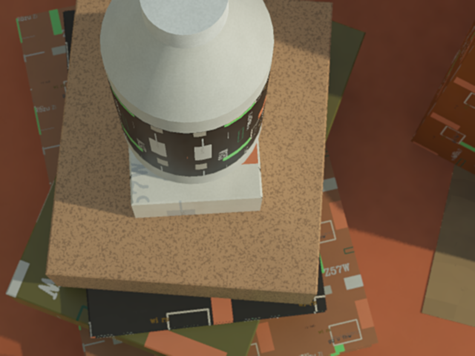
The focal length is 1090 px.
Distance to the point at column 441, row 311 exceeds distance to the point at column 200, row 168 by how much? Looks like 16.5 centimeters.
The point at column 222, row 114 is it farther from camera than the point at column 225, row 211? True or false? False
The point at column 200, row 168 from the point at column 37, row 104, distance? Roughly 19.4 centimeters in a straight line.
